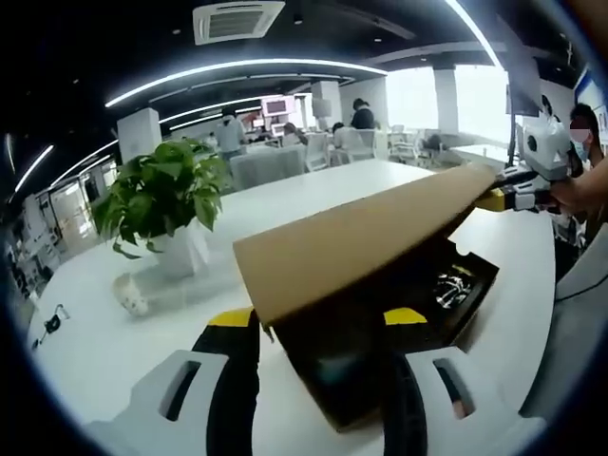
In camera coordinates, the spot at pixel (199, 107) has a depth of 489cm.
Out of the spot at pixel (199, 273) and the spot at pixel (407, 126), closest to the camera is the spot at pixel (199, 273).
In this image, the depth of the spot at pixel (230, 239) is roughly 54cm.
